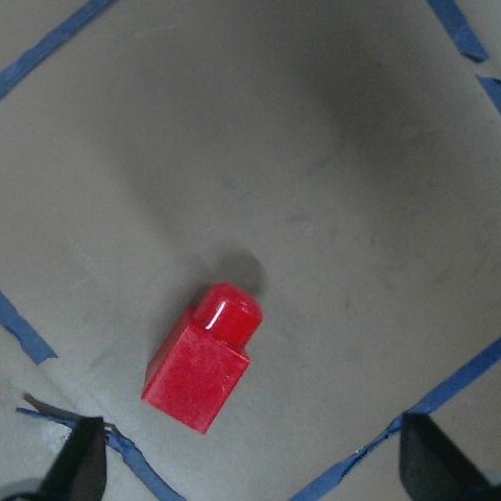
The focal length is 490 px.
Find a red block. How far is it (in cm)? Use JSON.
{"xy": [203, 364], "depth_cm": 19.6}
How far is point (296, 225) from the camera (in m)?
0.223
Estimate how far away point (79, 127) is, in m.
0.211
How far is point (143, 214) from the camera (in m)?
0.218
